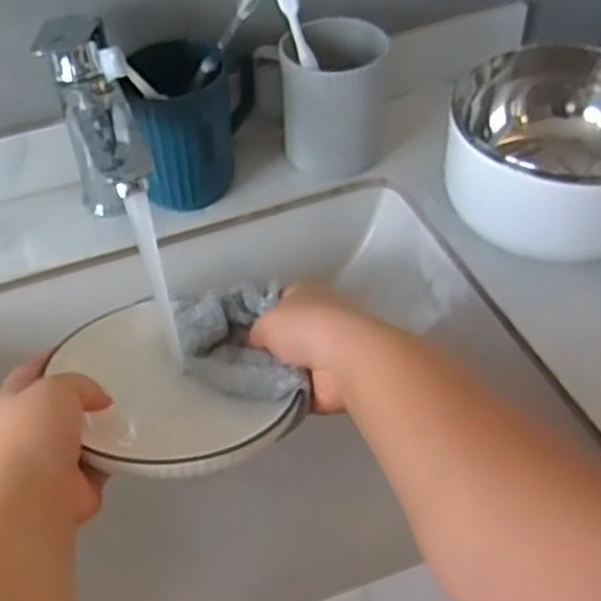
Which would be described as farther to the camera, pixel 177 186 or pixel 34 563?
pixel 177 186

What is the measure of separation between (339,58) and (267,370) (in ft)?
0.911

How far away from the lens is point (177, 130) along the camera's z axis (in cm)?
57.2

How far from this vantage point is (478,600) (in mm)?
389

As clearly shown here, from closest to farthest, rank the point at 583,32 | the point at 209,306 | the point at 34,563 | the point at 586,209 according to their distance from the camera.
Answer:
the point at 34,563, the point at 586,209, the point at 209,306, the point at 583,32

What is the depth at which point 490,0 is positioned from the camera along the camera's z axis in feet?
2.332

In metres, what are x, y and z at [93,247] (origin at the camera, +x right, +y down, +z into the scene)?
(-0.161, -0.042, 0.607)

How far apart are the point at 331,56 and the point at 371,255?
168 mm

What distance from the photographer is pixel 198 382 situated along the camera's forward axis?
56.6cm

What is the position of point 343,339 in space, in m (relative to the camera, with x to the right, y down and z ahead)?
(0.025, 0.023, 0.496)

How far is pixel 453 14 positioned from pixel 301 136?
0.631ft

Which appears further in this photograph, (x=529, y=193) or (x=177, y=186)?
(x=177, y=186)

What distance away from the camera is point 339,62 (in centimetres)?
65.5

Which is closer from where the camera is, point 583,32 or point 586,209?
point 586,209

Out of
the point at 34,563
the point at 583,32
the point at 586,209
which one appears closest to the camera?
the point at 34,563

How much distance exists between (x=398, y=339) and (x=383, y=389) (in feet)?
0.101

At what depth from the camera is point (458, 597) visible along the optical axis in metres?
0.399

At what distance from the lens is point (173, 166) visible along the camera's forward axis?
59.6 cm

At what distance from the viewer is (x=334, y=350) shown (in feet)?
1.637

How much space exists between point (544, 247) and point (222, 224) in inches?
9.50

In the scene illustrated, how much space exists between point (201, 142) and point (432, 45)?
0.831ft

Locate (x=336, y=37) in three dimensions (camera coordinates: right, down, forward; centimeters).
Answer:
(2.8, -21.4, 64.4)

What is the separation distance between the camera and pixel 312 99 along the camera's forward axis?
60.1 cm
